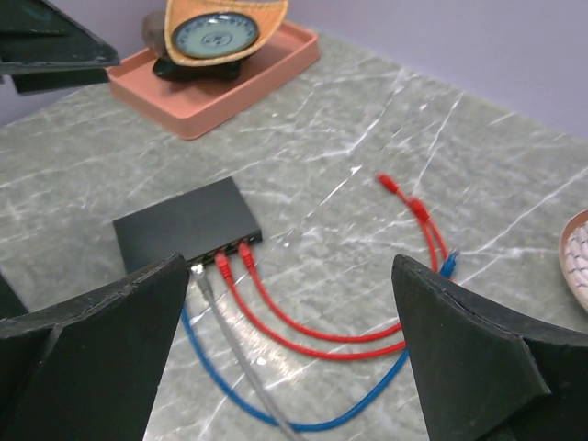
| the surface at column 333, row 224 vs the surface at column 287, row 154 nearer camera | The surface at column 333, row 224. |
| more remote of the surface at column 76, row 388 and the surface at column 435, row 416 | The surface at column 435, row 416. |
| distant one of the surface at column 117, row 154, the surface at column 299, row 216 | The surface at column 117, row 154. |
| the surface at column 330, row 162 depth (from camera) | 53.8 cm. |
